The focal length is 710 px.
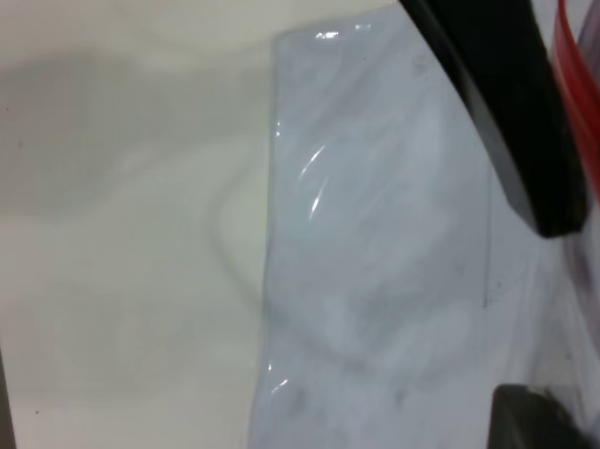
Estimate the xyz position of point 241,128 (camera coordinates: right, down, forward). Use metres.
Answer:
(-0.032, -0.053, 0.391)

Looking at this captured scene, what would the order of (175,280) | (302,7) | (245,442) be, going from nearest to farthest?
(245,442) → (175,280) → (302,7)

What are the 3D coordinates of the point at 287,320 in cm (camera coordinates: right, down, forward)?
(-0.6, 4.4, 32.7)

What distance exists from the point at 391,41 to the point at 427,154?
3.00 inches

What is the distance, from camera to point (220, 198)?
1.222 feet

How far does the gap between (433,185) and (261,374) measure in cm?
11.8

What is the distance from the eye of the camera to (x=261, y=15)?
16.85 inches

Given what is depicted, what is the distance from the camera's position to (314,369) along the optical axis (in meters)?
0.31

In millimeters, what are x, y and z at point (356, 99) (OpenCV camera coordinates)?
(29, -65, 373)

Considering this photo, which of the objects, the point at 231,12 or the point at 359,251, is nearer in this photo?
the point at 359,251

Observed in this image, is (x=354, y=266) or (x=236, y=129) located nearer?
(x=354, y=266)

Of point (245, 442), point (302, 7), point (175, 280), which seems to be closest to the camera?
point (245, 442)

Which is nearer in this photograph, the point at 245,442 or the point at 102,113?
the point at 245,442

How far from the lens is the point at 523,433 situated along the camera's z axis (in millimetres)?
105

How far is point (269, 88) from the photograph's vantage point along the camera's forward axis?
39.8 cm

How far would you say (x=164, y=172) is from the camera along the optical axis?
39.5cm

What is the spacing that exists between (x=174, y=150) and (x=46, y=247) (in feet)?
0.30

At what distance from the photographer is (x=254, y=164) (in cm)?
37.5

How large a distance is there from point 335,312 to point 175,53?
0.21 m

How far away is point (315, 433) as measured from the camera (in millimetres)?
299

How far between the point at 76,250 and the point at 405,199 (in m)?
0.18

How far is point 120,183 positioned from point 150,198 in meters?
0.03

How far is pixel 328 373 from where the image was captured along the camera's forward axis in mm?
311
